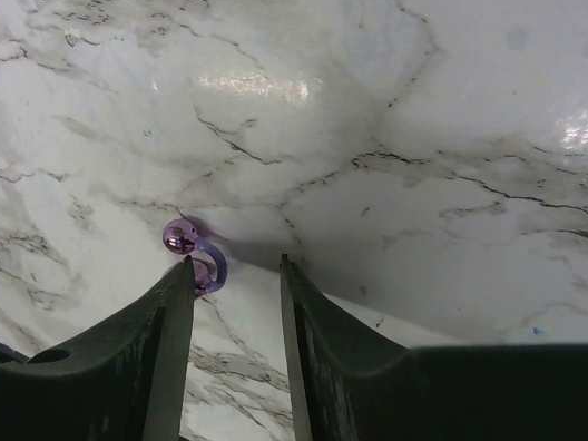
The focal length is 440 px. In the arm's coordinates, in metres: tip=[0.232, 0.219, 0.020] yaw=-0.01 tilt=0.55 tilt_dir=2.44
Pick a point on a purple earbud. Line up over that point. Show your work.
Purple earbud: pixel (180, 237)
Where the gripper would land: (248, 256)
Offset right in the picture: about -0.025 m
Offset up in the picture: about 0.004 m
Picture right, in the arm's axes = (cos(yaw), sin(yaw)) = (cos(-0.01), sin(-0.01)) = (1.000, -0.010)
Picture up, in the arm's axes = (-sin(yaw), cos(yaw)) = (0.010, 1.000)
Move = offset right * picture right + offset up * picture up = -0.025 * (1.000, -0.010) + 0.004 * (0.010, 1.000) = (-0.025, 0.004) m
Target = tip + move = (0.232, 0.219) + (-0.025, 0.004) = (0.207, 0.223) m
Length of the move = sqrt((-0.025)^2 + 0.004^2) = 0.025 m
Already lined up (within 0.02 m)? 0.025 >= 0.02, so no
